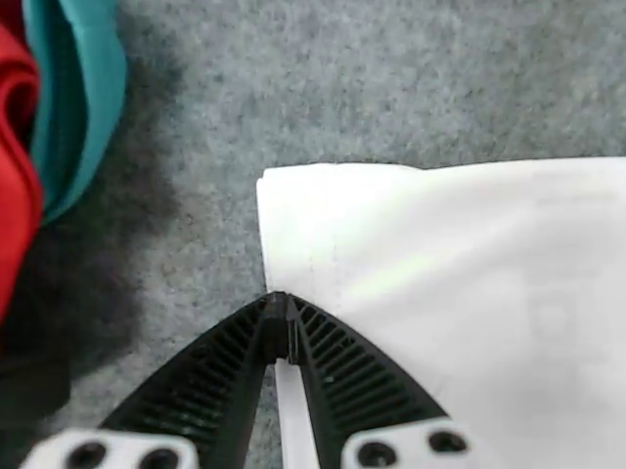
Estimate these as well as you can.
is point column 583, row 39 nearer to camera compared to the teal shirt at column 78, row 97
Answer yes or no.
no
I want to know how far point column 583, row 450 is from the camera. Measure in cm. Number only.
12.4
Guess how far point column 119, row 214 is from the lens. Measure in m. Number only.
0.121
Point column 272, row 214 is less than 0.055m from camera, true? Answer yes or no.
no
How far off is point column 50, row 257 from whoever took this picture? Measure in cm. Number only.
12.2
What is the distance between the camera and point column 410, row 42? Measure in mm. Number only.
119
